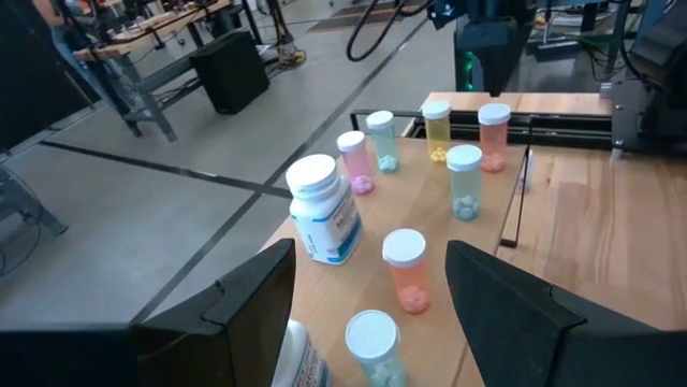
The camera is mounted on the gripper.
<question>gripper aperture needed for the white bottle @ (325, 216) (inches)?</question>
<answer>2.1 inches</answer>
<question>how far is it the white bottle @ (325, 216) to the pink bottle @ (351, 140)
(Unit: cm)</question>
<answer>9.8 centimeters</answer>
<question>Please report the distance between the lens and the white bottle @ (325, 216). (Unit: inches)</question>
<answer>10.2 inches</answer>
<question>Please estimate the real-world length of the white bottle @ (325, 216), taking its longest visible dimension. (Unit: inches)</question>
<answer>3.6 inches</answer>
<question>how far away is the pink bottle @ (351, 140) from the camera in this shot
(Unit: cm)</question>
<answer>32.7 centimeters</answer>
